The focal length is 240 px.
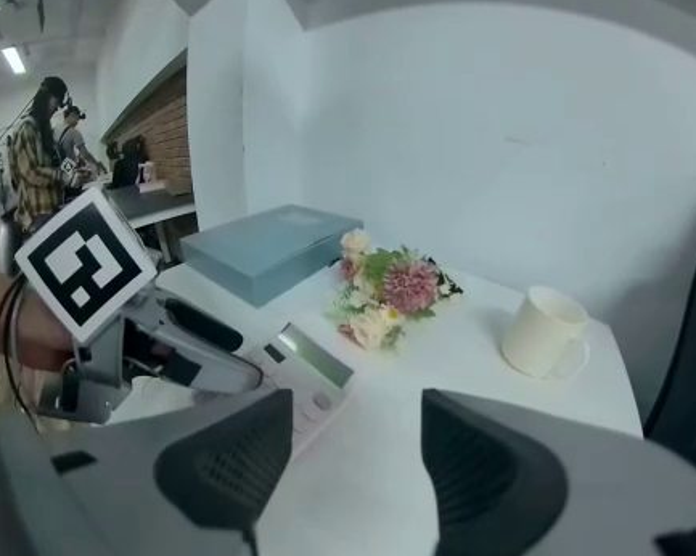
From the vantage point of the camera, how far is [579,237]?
35.9 cm

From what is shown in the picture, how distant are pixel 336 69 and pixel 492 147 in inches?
17.39

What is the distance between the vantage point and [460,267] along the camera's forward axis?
528mm

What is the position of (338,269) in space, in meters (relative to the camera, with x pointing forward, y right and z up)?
(0.478, -0.019, 0.018)

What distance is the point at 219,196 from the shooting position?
0.708 m

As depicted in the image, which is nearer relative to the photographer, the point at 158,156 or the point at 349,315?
the point at 349,315

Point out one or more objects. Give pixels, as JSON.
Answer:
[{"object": "calculator", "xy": [307, 380]}]

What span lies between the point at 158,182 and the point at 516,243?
1.950 metres

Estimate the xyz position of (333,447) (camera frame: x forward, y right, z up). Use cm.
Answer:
(19.4, -1.4, -15.4)

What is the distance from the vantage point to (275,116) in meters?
0.571

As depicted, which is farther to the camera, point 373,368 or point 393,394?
point 373,368

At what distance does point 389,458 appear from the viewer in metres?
0.186

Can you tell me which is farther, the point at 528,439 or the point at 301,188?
the point at 301,188

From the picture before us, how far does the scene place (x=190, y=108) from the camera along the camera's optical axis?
651 millimetres

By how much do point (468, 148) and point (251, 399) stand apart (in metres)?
0.544

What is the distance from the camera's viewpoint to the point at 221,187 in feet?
2.237

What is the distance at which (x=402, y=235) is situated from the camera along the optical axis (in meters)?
0.587

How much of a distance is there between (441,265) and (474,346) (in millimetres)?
280
